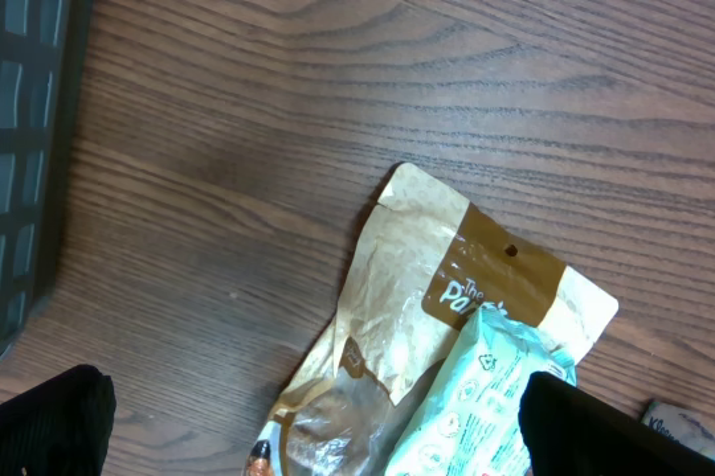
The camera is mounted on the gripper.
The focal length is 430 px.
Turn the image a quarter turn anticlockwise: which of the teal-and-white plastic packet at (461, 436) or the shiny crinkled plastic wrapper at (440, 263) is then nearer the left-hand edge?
The shiny crinkled plastic wrapper.

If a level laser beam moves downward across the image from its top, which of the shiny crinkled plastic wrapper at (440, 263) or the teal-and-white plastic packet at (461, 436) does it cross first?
The shiny crinkled plastic wrapper.

